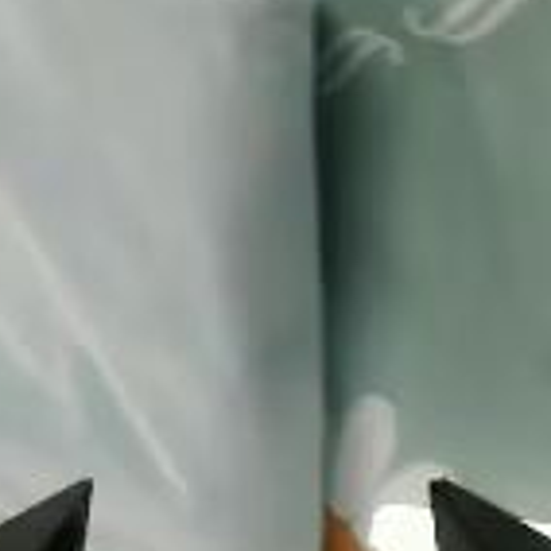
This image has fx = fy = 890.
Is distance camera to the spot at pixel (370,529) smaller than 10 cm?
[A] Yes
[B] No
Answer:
[B] No
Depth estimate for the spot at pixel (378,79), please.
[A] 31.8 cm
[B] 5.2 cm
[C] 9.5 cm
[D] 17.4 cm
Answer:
[D] 17.4 cm
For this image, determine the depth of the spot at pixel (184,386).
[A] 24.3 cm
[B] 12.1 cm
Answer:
[A] 24.3 cm
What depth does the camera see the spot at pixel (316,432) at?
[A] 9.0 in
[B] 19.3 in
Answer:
[A] 9.0 in
